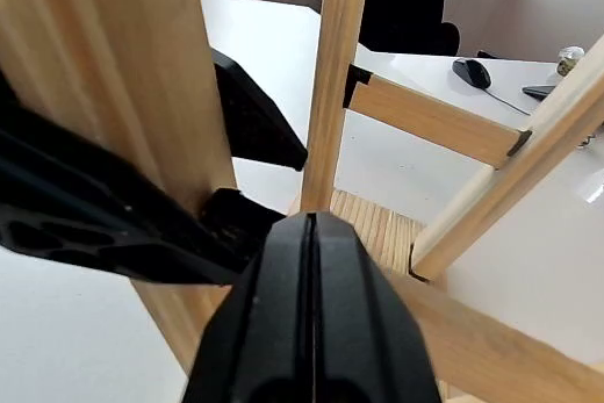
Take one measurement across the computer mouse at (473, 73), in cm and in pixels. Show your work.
Actual size ≈ 9.8 cm
Endpoints: (454, 60), (490, 84)
Apparent size = √((490 − 454)² + (84 − 60)²) = 43 px
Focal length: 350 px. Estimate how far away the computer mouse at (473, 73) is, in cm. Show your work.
Distance = focal length × actual size ÷ apparent size = 350 × 9.8 ÷ 43 = 79.8 cm
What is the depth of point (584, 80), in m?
0.182
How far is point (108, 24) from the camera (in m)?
0.070
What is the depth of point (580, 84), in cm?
18.4
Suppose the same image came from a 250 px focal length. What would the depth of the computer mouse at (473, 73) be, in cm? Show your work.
Distance = focal length × actual size ÷ apparent size = 250 × 9.8 ÷ 43 = 57.0 cm
